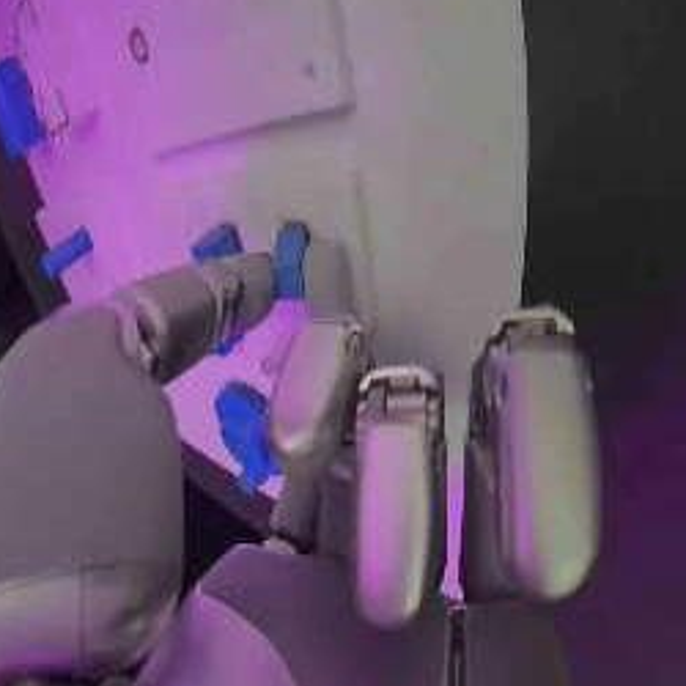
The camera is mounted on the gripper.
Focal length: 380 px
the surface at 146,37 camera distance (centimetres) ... 11.6
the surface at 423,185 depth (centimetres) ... 11.0
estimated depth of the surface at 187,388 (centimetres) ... 28.6
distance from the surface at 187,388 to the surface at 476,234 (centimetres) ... 24.9
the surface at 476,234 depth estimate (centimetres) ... 10.9
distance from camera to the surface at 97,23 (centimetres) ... 12.4
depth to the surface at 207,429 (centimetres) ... 30.4
